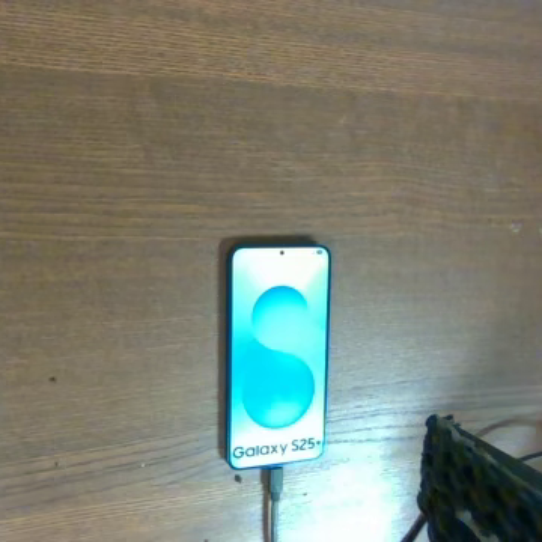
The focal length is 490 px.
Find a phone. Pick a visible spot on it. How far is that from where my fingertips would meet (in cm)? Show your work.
Where the fingertips would meet: at (194, 445), depth ≈ 9.5 cm
Phone: at (277, 273), depth ≈ 33.6 cm
Ahead = object depth − fingertip depth = 33.6 − 9.5 = 24.1 cm
Right of the fingertips ≈ 5.5 cm
Down from the fingertips ≈ -3.3 cm
Straight-line distance = √(ahead² + right² + down²) = √(24.1² + 5.5² + (-3.3)²) = 24.9 cm
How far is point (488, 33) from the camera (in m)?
0.380
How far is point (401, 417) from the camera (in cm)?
38.9
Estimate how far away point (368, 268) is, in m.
0.368
